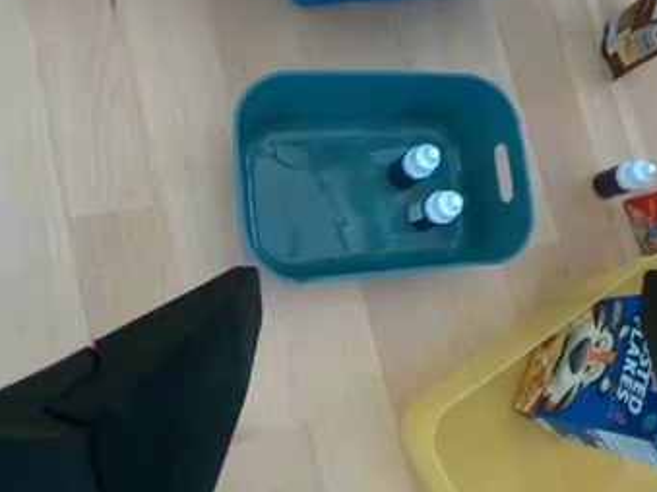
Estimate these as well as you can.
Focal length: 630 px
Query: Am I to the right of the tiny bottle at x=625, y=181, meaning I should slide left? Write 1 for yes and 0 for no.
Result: 0
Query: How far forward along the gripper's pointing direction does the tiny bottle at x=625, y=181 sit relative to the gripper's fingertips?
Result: Approximately 287 millimetres
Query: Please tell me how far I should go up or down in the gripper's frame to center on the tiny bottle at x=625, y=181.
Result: 82 millimetres down
